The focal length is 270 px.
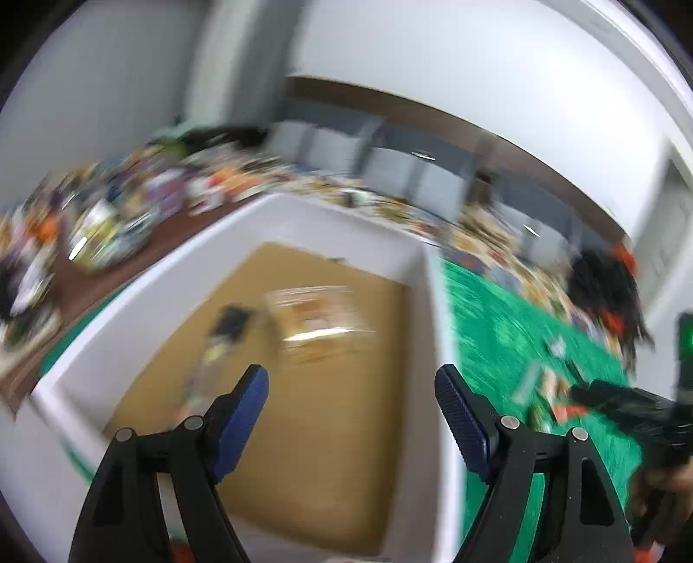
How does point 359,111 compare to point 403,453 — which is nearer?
point 403,453

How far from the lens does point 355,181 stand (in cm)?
125.0

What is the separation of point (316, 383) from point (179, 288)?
189 mm

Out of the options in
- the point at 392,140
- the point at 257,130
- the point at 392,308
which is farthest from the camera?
the point at 257,130

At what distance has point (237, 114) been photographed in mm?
1275

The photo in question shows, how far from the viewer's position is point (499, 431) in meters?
0.065

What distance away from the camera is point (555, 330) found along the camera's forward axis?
0.572 metres

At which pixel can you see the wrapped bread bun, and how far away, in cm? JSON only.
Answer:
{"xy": [318, 325], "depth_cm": 28.9}

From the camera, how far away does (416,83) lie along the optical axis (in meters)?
1.153

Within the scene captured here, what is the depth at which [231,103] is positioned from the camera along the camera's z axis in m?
1.202

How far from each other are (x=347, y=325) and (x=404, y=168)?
1159mm

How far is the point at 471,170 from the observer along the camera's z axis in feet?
4.030

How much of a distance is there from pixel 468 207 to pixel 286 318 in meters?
1.284

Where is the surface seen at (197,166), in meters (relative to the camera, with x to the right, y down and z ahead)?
(-0.483, -0.413, 0.669)

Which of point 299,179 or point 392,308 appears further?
point 299,179

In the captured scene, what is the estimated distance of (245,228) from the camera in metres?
0.361

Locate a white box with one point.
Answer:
[427,303]

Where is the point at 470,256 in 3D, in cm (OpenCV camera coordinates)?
(47.6, -16.2, 97.3)

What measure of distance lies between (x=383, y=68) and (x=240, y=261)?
157.1cm
